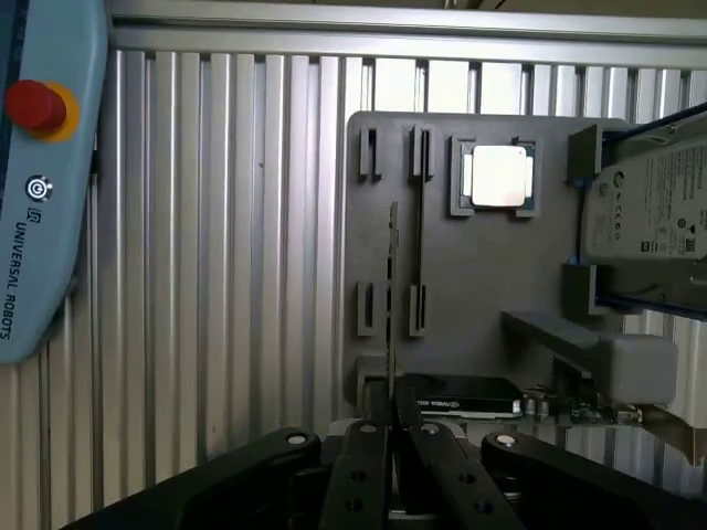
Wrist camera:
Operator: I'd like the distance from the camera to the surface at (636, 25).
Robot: 32.3 cm.
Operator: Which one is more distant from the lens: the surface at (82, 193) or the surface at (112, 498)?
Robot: The surface at (112, 498).
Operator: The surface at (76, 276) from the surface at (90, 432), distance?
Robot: 11.9 cm.
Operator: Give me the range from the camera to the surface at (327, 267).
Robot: 32.8 cm.
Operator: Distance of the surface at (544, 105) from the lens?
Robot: 32.5 cm.
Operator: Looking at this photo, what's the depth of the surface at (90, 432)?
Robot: 32.7 cm.
